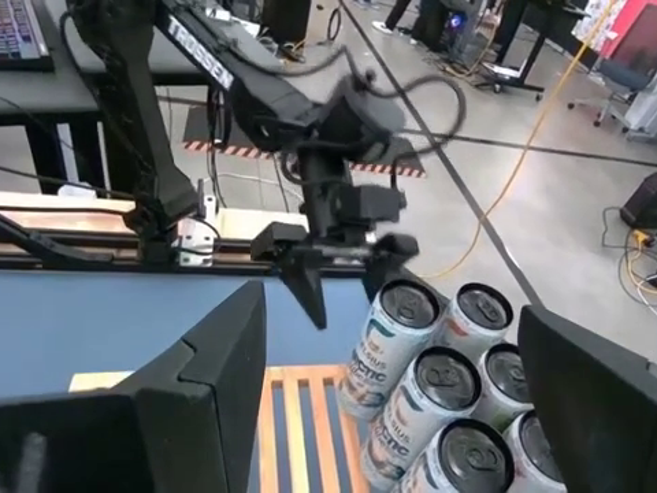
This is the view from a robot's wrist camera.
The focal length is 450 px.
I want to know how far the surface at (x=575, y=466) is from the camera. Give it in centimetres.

7.5

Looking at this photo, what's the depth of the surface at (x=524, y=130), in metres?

3.798

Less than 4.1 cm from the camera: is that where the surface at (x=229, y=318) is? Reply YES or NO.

NO

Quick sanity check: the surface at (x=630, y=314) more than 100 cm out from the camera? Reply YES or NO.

YES

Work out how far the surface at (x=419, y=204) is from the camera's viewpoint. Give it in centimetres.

258.4

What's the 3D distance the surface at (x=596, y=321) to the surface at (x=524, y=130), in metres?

2.240

